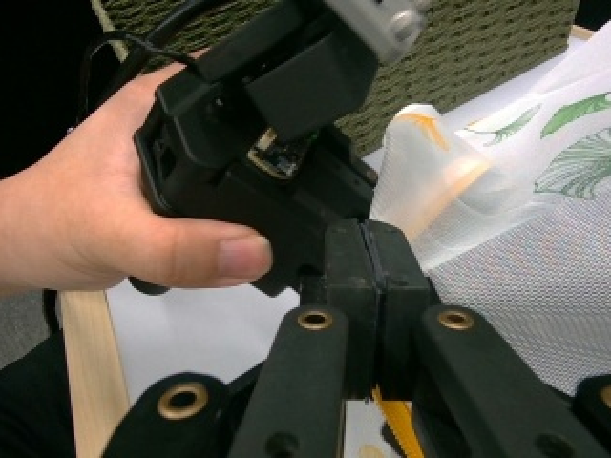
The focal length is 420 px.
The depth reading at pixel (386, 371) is 8.2cm.
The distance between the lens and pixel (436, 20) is 30.3cm.
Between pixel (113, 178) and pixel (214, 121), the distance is 4.3cm.
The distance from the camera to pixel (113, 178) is 14.0cm.
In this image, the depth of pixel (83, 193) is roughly 14.0cm.
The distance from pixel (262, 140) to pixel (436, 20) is 24.4cm.
